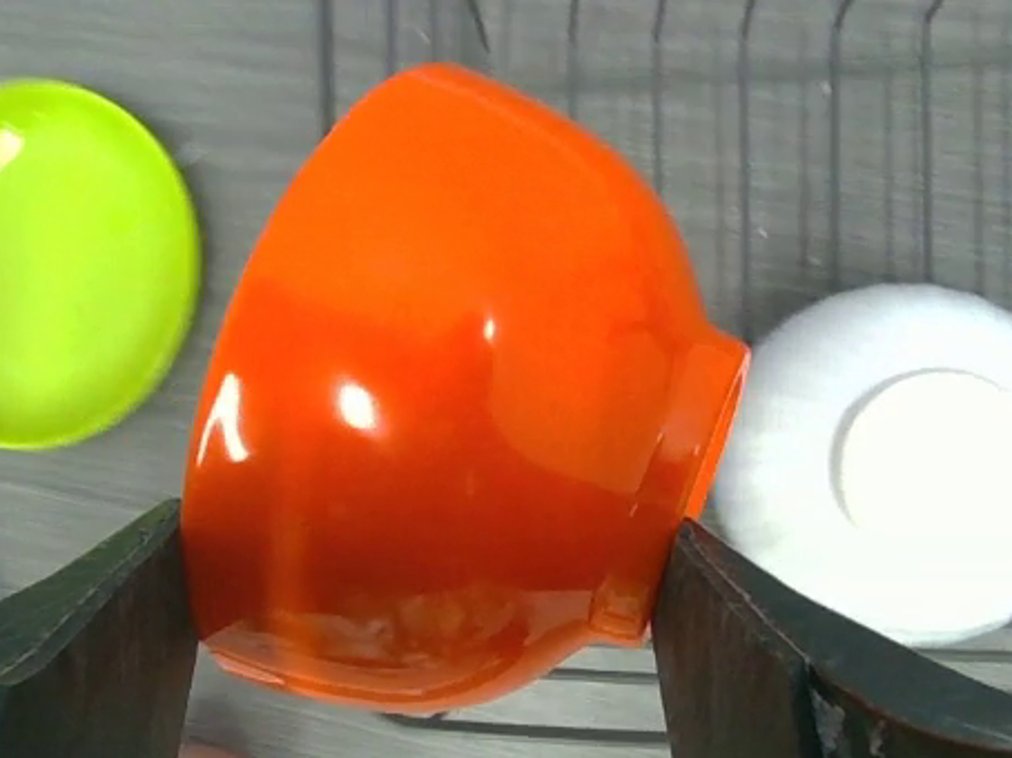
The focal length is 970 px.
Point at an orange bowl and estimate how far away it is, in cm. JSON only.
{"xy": [475, 380], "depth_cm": 12.3}
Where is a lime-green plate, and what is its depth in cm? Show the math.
Pixel: (27, 235)
Edge pixels: (30, 81), (30, 446)
Size in the image = 446 - 81 = 365 px
Actual size ≈ 15.1 cm
Distance = focal length × actual size / size in the image = 970 × 15.1 / 365 = 40.1 cm
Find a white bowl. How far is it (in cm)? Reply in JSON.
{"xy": [908, 484], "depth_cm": 26.3}
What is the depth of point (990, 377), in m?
0.264
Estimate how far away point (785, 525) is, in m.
0.288
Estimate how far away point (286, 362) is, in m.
0.123
